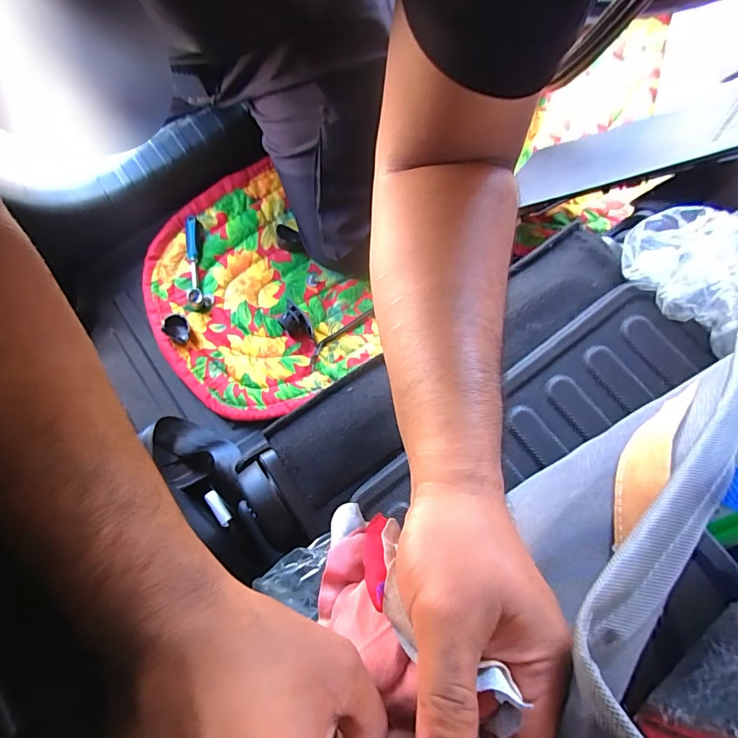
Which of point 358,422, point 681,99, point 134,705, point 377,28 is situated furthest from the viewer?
point 681,99

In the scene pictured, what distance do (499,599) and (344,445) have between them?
0.24 meters

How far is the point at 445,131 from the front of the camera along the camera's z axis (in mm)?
305

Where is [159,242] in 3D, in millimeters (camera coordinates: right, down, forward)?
(-311, -183, 645)

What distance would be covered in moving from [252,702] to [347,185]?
20.12 inches

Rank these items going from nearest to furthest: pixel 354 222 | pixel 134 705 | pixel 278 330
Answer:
pixel 134 705
pixel 354 222
pixel 278 330

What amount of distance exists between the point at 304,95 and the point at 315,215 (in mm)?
124

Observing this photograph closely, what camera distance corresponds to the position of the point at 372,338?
24.90 inches

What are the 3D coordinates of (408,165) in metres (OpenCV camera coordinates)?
(0.023, -0.135, 0.328)

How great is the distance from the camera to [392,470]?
0.39m

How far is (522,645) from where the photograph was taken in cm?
17.6

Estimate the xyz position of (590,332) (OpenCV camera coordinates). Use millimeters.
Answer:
(210, -30, 470)

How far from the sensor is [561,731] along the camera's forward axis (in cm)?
16.5

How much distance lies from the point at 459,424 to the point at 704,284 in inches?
13.97

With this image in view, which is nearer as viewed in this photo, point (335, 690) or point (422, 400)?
point (335, 690)

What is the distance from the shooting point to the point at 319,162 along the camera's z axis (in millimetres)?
536

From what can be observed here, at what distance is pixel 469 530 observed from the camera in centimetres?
19.5

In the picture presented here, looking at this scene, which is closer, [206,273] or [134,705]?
[134,705]

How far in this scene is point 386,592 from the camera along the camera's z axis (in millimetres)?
209

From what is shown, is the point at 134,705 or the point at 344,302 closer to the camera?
the point at 134,705

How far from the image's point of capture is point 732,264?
453 millimetres

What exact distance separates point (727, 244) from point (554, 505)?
0.33 meters

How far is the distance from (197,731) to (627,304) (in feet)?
1.64
